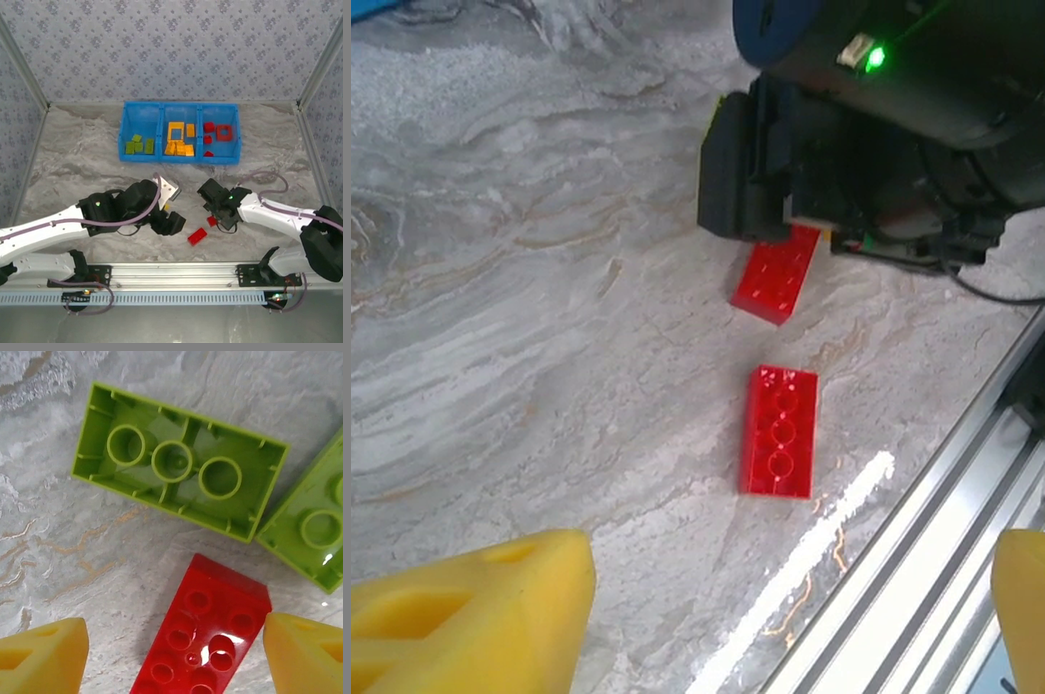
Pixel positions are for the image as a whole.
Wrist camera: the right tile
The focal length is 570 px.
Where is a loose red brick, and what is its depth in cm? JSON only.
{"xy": [779, 431], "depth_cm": 28.2}
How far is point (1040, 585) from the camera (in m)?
0.076
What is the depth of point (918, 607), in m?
0.302
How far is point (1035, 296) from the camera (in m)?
0.387
